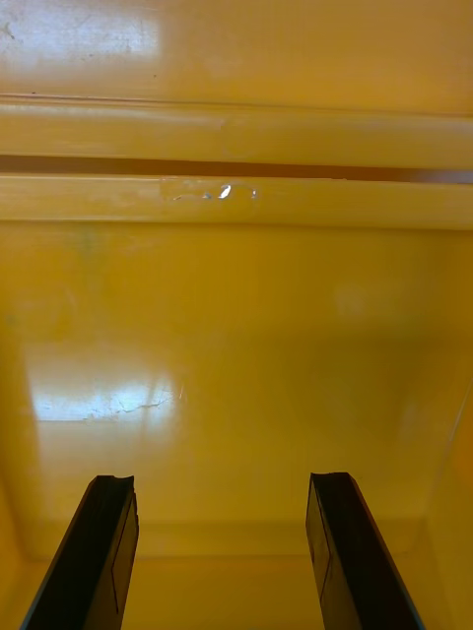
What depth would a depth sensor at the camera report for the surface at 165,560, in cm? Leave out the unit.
28.8

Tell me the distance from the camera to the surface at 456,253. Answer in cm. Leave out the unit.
20.0

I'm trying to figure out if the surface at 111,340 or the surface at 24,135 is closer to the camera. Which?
surface at 24,135

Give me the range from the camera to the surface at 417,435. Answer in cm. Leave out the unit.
24.9

